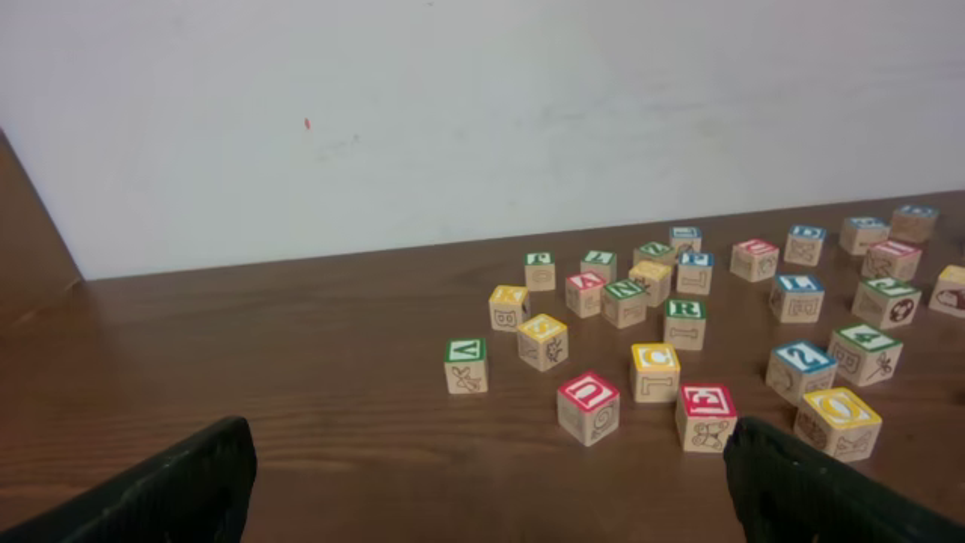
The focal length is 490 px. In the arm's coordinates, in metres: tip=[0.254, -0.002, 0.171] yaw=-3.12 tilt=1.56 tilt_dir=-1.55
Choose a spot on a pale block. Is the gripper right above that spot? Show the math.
Pale block: pixel (588, 397)
Where the gripper would land: below the image
Error right in the image ≈ 0.055 m
Error up in the image ≈ 0.177 m
Image right, in the arm's axes = (cos(yaw), sin(yaw)) = (cos(-3.12), sin(-3.12)) = (-1.000, -0.022)
Image up, in the arm's axes = (-sin(yaw), cos(yaw)) = (0.022, -1.000)
Move = error right × image right + error up × image up = 0.055 × (-1.000, -0.022) + 0.177 × (0.022, -1.000) = (-0.051, -0.178) m
Target = tip + move = (0.254, -0.002) + (-0.051, -0.178) = (0.203, -0.180) m
Distance to move = √((-0.051)² + (-0.178)²) = 0.185 m
Lined up (within 0.02 m)? 0.185 ≥ 0.02, so no
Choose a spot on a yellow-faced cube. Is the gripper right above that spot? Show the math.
Yellow-faced cube: pixel (836, 423)
Where the gripper would land: below the image
Error right in the image ≈ 0.189 m
Error up in the image ≈ 0.139 m
Image right, in the arm's axes = (cos(yaw), sin(yaw)) = (cos(-3.12), sin(-3.12)) = (-1.000, -0.022)
Image up, in the arm's axes = (-sin(yaw), cos(yaw)) = (0.022, -1.000)
Move = error right × image right + error up × image up = 0.189 × (-1.000, -0.022) + 0.139 × (0.022, -1.000) = (-0.186, -0.143) m
Target = tip + move = (0.254, -0.002) + (-0.186, -0.143) = (0.068, -0.145) m
Distance to move = √((-0.186)² + (-0.143)²) = 0.235 m
Lined up (within 0.02 m)? 0.235 ≥ 0.02, so no
